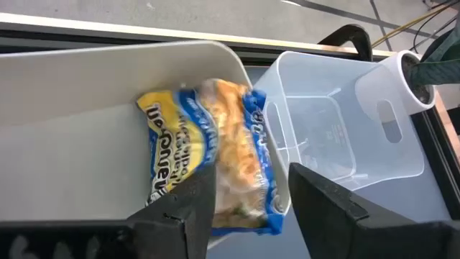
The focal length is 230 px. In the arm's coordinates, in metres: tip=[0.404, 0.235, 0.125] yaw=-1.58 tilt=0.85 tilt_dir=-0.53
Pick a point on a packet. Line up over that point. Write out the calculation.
Packet: at (212, 155)
Spot straight below the gripper: (178, 194)
Gap right in the picture ≈ 0.002 m
Gap up in the picture ≈ 0.020 m
Picture right, in the arm's axes = (cos(yaw), sin(yaw)) = (cos(-1.58), sin(-1.58)) = (-0.009, -1.000)
Picture up, in the arm's axes = (-sin(yaw), cos(yaw)) = (1.000, -0.009)
Move = gap right · picture right + gap up · picture up = 0.002 · (-0.009, -1.000) + 0.020 · (1.000, -0.009) = (0.020, -0.002) m
Target = tip + move = (0.404, 0.235) + (0.020, -0.002) = (0.424, 0.233) m
Length of the move = √(0.020² + (-0.002)²) = 0.02010 m
Lined up before moving (within 0.02 m)? 0.02010 ≥ 0.02, so no
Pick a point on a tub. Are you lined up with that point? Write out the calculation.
Tub: at (85, 93)
Spot straight below the gripper: (178, 194)
Gap right in the picture ≈ -0.083 m
Gap up in the picture ≈ 0.064 m
Picture right, in the arm's axes = (cos(yaw), sin(yaw)) = (cos(-1.58), sin(-1.58)) = (-0.009, -1.000)
Picture up, in the arm's axes = (-sin(yaw), cos(yaw)) = (1.000, -0.009)
Move = gap right · picture right + gap up · picture up = -0.083 · (-0.009, -1.000) + 0.064 · (1.000, -0.009) = (0.065, 0.082) m
Target = tip + move = (0.404, 0.235) + (0.065, 0.082) = (0.469, 0.317) m
Length of the move = √(0.065² + 0.082²) = 0.105 m
Lined up (within 0.02 m)? 0.105 ≥ 0.02, so no
